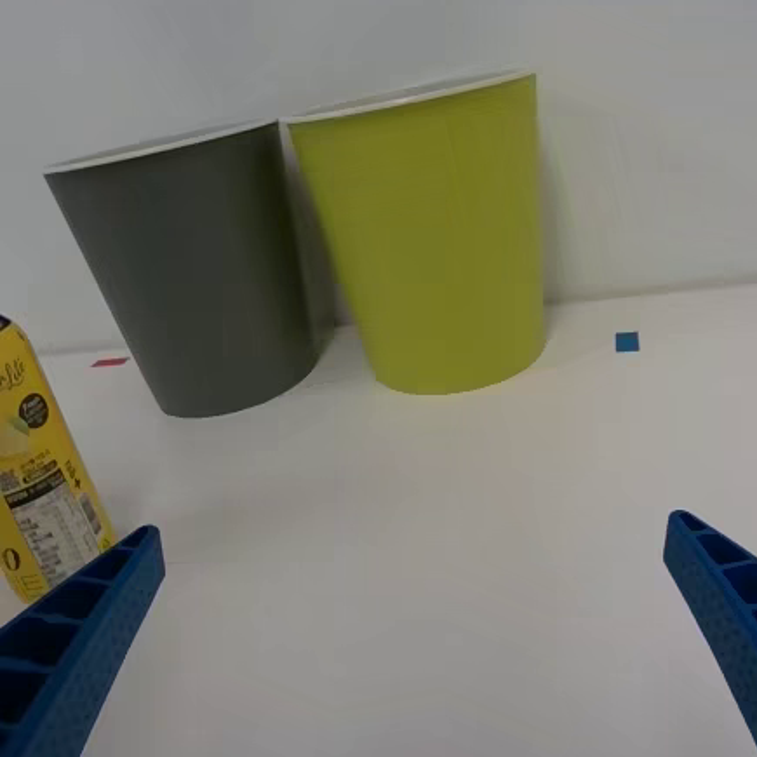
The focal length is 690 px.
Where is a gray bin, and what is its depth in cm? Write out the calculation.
Location: (200, 260)
Endpoints: (105, 296), (297, 252)
Size in the image = √((297 − 105)² + (296 − 252)²) = 197 px
True size ≈ 16.4 cm
Distance = focal length × true size ÷ size in the image = 690 × 16.4 ÷ 197 = 57.4 cm
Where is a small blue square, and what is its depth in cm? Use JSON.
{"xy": [622, 341], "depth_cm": 59.0}
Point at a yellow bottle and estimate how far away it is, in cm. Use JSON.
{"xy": [51, 515], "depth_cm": 38.2}
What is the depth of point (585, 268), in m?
0.681
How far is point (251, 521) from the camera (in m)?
0.449
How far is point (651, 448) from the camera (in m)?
0.440
